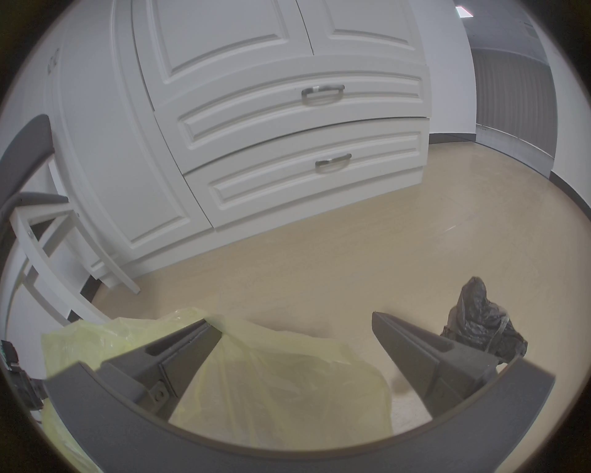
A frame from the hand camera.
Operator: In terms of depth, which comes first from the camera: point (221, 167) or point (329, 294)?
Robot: Point (329, 294).
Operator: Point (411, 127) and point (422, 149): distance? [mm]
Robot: About 107 mm.
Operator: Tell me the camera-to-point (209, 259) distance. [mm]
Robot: About 486 mm.
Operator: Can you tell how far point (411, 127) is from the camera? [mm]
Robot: About 382 mm.
